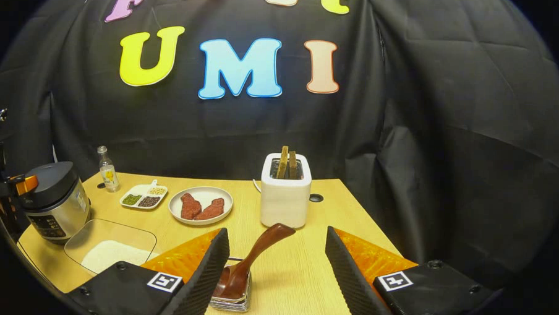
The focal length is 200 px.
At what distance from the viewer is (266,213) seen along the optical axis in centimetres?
49.1

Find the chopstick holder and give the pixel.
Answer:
[231,298]

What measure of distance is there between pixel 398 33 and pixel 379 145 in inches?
25.64

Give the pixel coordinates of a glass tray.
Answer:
(112, 245)

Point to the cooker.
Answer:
(54, 203)

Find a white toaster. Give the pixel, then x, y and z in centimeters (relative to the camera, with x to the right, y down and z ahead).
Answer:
[285, 197], at (1.5, 10.7, 45.8)

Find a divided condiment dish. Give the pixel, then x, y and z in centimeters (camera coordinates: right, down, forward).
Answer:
(143, 197), at (-47.6, 16.6, 56.6)

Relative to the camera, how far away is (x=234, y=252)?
0.409 metres

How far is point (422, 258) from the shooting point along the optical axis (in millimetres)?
582

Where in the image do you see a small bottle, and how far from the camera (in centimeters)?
[107,169], 53.0 centimeters

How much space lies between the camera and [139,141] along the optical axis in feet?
2.567

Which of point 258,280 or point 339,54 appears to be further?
point 339,54

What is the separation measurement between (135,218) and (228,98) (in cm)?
64.9

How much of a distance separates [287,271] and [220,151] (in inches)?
26.49

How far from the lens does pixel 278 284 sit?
0.317 metres

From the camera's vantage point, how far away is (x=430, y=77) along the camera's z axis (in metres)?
0.565

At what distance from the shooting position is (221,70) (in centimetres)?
76.1

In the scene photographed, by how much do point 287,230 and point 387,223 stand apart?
0.773m

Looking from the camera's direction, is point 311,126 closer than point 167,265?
No

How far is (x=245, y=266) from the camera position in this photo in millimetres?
259

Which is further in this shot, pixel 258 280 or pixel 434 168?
pixel 434 168

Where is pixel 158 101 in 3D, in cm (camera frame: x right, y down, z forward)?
(-54.8, -27.9, 74.9)

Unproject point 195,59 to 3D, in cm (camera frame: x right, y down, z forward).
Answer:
(-37.1, -48.5, 72.4)
